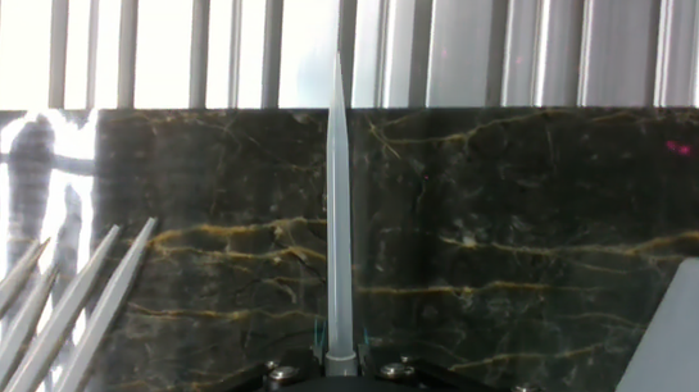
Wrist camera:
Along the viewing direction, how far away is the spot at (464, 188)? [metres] 0.306 metres
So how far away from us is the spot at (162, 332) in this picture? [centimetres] 32.0 centimetres
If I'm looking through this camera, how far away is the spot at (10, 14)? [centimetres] 32.4 centimetres
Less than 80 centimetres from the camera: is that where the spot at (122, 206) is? yes
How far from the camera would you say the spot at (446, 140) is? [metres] 0.307 metres
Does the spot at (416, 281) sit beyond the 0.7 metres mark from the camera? no
